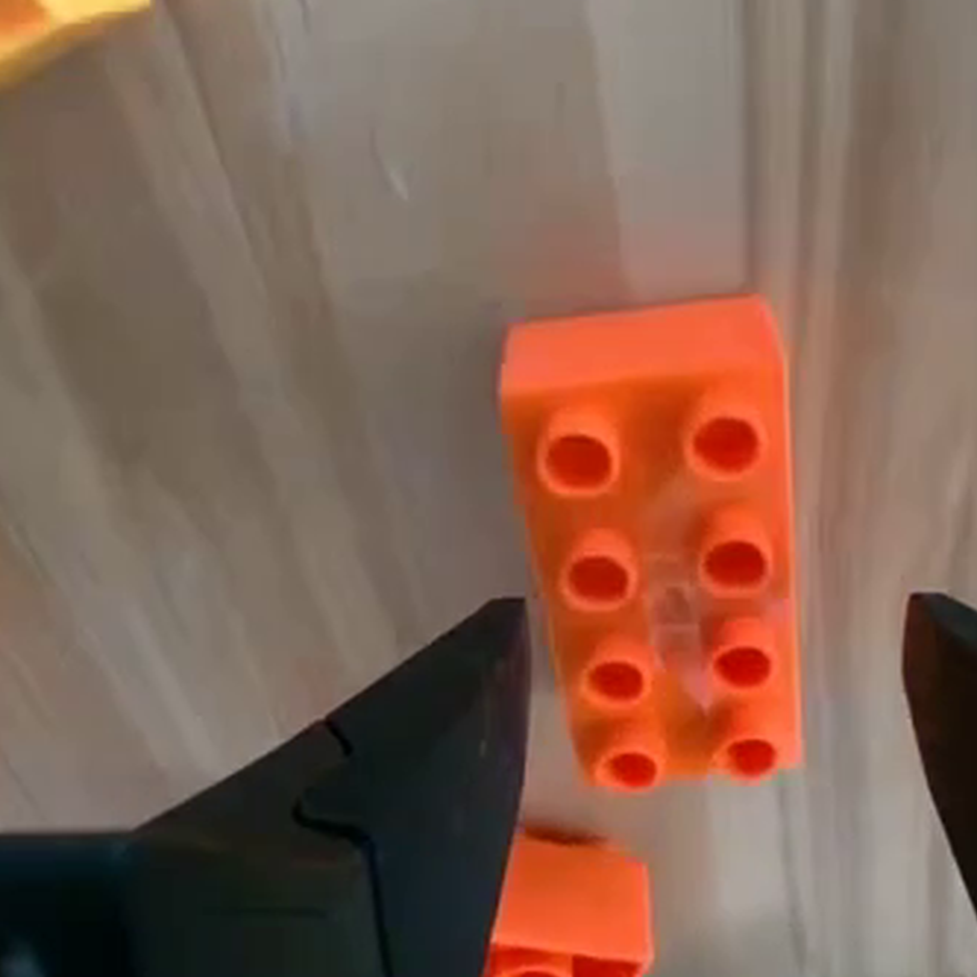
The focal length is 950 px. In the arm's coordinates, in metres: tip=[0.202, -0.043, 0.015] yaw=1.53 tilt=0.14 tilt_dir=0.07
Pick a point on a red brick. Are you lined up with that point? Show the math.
Red brick: at (658, 541)
Going straight down, the gripper lands at: (718, 600)
Offset right in the picture ≈ -0.007 m
Offset up in the picture ≈ 0.007 m
Picture right, in the arm's axes = (cos(yaw), sin(yaw)) = (cos(1.53), sin(1.53)) = (0.041, 0.999)
Picture up, in the arm's axes = (-sin(yaw), cos(yaw)) = (-0.999, 0.041)
Move = offset right · picture right + offset up · picture up = -0.007 · (0.041, 0.999) + 0.007 · (-0.999, 0.041) = (-0.007, -0.007) m
Goal = tip + move = (0.202, -0.043) + (-0.007, -0.007) = (0.195, -0.050) m
Distance to move = √((-0.007)² + (-0.007)²) = 0.010 m
Lined up (within 0.02 m)? 0.010 < 0.02, so yes
